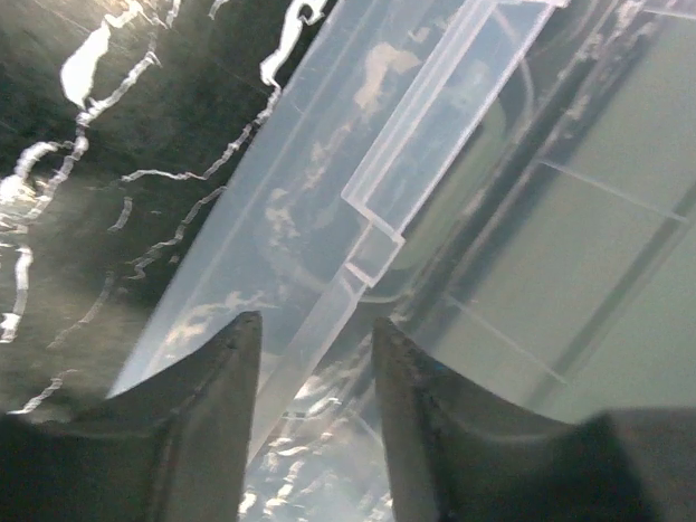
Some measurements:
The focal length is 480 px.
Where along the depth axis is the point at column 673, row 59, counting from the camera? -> It's 33.8 cm away.
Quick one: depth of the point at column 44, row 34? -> I'd say 14.5 cm.
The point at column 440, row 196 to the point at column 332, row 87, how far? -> Estimated: 11.3 cm.
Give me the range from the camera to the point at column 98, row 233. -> I'd say 18.6 cm.
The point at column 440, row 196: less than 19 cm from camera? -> Nope.
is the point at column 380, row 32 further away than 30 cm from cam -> Nope.
